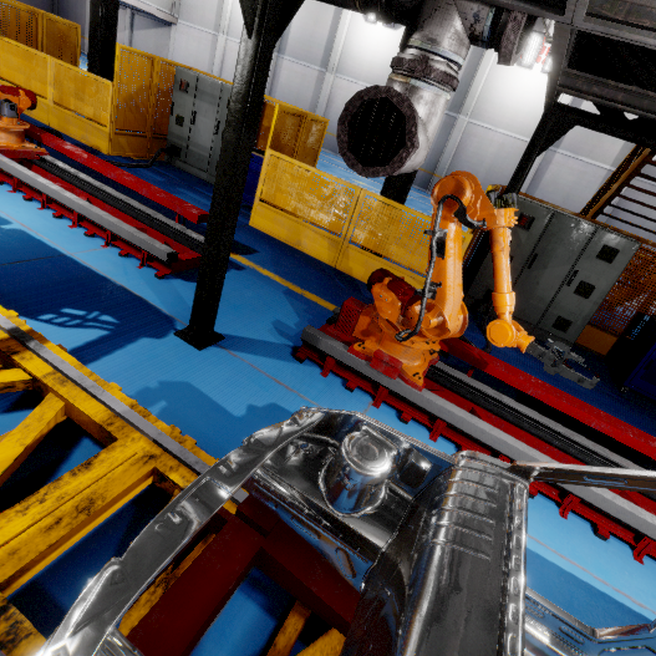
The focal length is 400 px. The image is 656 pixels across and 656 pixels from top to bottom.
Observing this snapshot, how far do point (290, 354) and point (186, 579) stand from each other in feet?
8.86

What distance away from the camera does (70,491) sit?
238cm

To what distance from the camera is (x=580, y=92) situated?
12.2 feet

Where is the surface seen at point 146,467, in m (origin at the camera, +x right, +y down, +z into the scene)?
(-1.14, 0.87, 2.63)

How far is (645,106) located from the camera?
11.7 ft

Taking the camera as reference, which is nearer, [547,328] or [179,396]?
[179,396]

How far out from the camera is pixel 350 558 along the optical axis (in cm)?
208

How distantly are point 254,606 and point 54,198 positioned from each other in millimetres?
5734

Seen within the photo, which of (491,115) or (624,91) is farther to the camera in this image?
(491,115)

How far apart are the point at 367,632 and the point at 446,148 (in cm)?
2217

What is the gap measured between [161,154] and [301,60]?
54.5 feet

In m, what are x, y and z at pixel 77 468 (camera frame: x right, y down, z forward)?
(-1.48, 0.83, 2.50)

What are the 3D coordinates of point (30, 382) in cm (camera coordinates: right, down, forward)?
(-215, 39, 303)

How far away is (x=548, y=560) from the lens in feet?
10.5

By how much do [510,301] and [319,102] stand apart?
22971 millimetres

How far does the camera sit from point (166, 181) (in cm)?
861

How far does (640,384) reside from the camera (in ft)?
20.3

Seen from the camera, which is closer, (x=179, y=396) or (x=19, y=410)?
(x=19, y=410)

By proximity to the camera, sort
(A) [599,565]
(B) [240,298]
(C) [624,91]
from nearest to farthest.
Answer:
1. (A) [599,565]
2. (C) [624,91]
3. (B) [240,298]

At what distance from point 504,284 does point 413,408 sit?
5.20 ft

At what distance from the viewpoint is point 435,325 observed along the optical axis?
3.70m

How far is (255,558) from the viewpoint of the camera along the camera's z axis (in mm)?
2273

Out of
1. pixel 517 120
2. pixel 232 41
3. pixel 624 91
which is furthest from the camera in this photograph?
pixel 232 41
